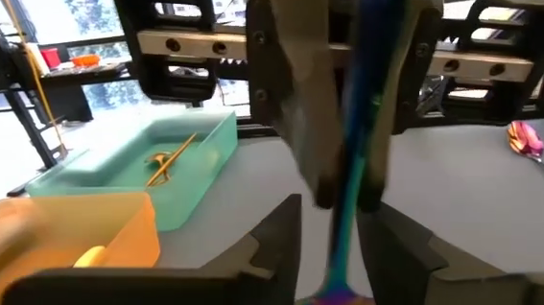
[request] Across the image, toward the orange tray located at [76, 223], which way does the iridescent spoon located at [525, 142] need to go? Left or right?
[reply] left
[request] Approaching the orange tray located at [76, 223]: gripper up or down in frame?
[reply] down
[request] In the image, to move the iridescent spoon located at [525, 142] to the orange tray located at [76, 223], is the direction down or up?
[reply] down
